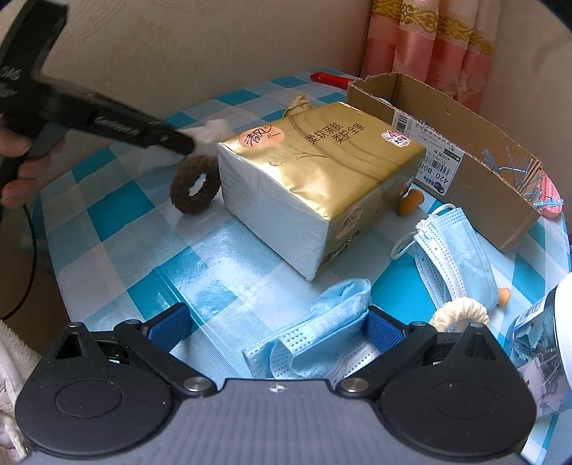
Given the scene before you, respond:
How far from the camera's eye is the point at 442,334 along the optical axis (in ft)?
0.275

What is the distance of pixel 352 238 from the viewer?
0.559 feet

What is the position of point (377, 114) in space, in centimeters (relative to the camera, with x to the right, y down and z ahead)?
(9.8, -12.9, 22.6)

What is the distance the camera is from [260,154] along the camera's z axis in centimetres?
15.4

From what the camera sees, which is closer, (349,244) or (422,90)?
(349,244)

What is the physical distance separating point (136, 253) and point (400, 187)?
21.0 cm

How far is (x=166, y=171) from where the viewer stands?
0.781 ft

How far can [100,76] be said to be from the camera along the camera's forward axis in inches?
8.19

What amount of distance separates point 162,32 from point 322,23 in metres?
0.328

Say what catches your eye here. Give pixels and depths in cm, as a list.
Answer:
- blue mask [322, 343]: 11.1 cm

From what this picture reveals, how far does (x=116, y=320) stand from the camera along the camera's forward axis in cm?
14.7

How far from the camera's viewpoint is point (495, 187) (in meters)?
0.170

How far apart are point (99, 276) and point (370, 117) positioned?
25.1cm

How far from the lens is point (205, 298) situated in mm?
162

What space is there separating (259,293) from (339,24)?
578mm

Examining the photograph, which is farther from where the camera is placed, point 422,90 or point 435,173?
point 422,90

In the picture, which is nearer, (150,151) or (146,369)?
(146,369)

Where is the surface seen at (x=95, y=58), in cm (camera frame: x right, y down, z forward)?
(-20.5, -21.0, 18.8)
